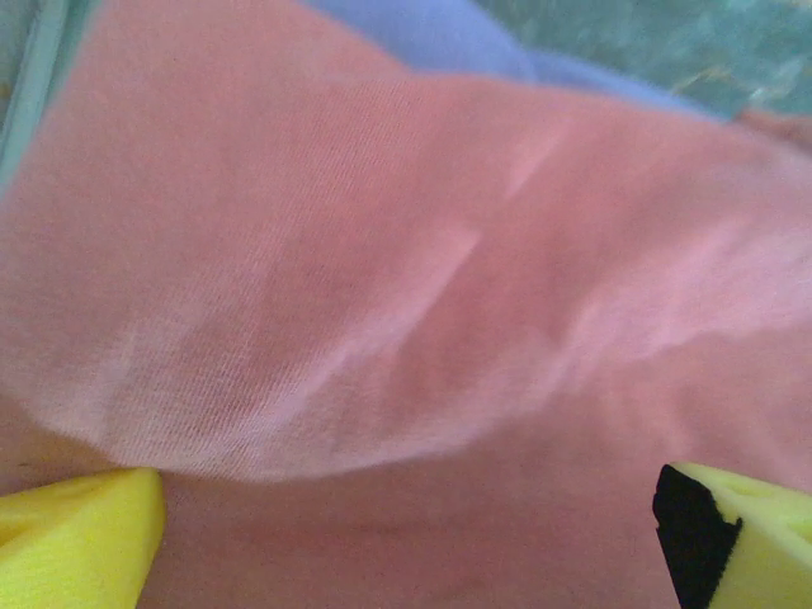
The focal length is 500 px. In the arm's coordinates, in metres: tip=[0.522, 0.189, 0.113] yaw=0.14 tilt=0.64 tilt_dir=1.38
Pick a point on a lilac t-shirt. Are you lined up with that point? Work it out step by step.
Lilac t-shirt: at (432, 31)
Spot straight below the gripper: (384, 470)
Gap right in the picture: about 0.015 m
Gap up in the picture: about 0.118 m
Picture right, in the arm's axes = (cos(yaw), sin(yaw)) = (cos(0.14), sin(0.14)) = (0.990, 0.140)
Picture up, in the arm's axes = (-sin(yaw), cos(yaw)) = (-0.140, 0.990)
Move = gap right * picture right + gap up * picture up = 0.015 * (0.990, 0.140) + 0.118 * (-0.140, 0.990) = (-0.002, 0.119) m
New position = tip + move = (0.522, 0.189) + (-0.002, 0.119) = (0.520, 0.308) m
Length of the move = sqrt((-0.002)^2 + 0.119^2) = 0.119 m
Lined up (within 0.02 m)? 0.119 >= 0.02, so no
